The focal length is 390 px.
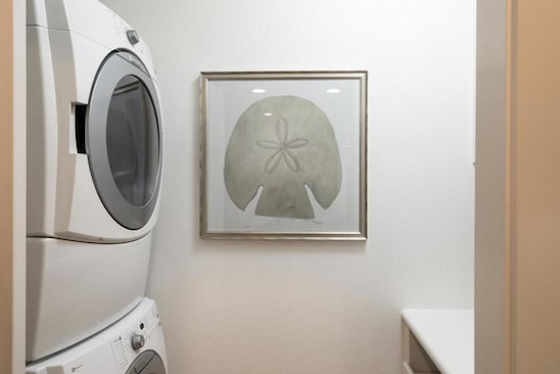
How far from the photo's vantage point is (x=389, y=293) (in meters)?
1.69

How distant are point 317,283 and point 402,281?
367 mm

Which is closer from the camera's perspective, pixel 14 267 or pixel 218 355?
pixel 14 267

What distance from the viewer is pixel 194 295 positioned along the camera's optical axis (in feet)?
5.63

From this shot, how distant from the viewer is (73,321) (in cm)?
99

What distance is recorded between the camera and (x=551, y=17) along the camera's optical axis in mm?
486

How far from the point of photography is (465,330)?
1461 millimetres

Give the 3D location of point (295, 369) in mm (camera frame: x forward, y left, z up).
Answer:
(1698, -69, -790)

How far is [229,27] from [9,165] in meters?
1.30

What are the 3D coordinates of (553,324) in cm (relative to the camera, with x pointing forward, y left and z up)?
(49, -34, -17)

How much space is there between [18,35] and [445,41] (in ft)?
5.17

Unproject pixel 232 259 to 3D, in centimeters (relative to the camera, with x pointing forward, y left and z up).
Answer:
(172, 21, -31)

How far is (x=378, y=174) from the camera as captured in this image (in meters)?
1.69

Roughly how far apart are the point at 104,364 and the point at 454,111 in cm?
158

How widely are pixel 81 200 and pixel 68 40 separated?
0.39m

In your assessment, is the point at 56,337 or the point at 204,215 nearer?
the point at 56,337

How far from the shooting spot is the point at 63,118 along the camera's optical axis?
950 mm

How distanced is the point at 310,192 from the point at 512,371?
1.23 m

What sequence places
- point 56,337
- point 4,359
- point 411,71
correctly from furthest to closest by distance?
point 411,71, point 56,337, point 4,359

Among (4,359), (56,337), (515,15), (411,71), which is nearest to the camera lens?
(515,15)

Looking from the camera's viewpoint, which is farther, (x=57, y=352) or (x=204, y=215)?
(x=204, y=215)

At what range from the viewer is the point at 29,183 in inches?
35.6

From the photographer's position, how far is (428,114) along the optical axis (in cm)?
168
